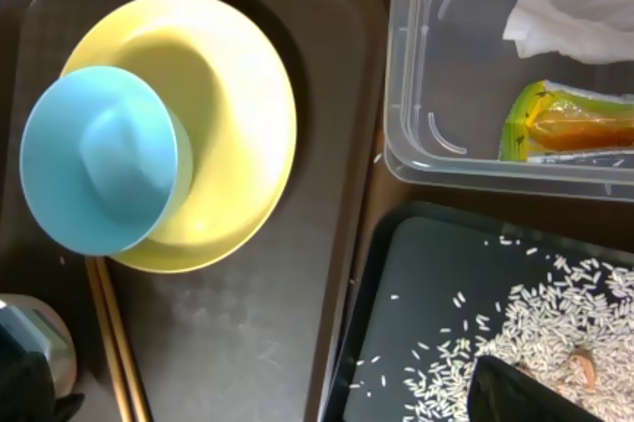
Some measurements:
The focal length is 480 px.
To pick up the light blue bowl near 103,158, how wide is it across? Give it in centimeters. 11cm.
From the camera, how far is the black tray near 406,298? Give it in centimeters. 29cm.
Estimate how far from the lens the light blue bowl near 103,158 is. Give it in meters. 0.35m.
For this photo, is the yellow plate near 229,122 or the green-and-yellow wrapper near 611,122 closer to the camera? The green-and-yellow wrapper.
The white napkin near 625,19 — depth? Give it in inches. 9in.
